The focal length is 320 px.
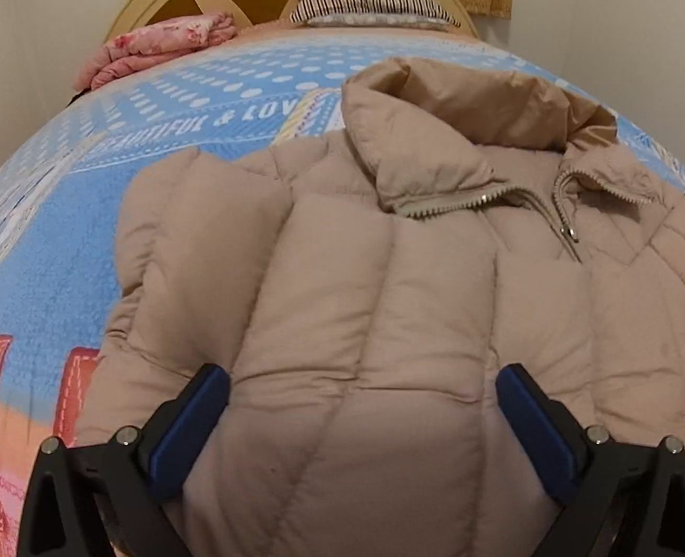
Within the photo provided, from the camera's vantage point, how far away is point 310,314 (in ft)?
0.345

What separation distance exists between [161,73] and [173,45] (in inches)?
9.65

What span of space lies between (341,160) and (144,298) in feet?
0.418

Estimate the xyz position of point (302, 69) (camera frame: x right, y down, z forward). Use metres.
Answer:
(-0.063, -0.311, 0.410)

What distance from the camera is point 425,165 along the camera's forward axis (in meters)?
0.151

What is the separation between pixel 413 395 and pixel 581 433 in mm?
49

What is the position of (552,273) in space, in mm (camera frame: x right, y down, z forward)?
(96, -2, 126)

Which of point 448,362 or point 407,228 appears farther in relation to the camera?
point 407,228

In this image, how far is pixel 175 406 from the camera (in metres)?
0.078

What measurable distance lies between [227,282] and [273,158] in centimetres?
10.2

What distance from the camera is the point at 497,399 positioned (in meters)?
0.090

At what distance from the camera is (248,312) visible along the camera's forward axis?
10.7 centimetres

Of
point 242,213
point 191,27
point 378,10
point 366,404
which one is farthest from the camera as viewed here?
point 378,10

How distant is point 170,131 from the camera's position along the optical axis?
0.286 metres

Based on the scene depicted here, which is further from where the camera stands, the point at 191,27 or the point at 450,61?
the point at 191,27

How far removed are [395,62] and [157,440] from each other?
23.6 cm

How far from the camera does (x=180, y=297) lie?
0.095 m

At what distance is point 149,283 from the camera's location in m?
0.094

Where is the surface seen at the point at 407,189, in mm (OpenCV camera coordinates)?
(31, -43, 150)

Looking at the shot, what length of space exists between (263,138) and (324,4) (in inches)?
38.50

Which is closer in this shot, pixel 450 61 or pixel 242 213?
pixel 242 213

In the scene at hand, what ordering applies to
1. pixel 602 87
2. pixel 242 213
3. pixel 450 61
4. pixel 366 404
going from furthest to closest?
pixel 602 87
pixel 450 61
pixel 242 213
pixel 366 404

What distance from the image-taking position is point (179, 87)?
1.377 feet
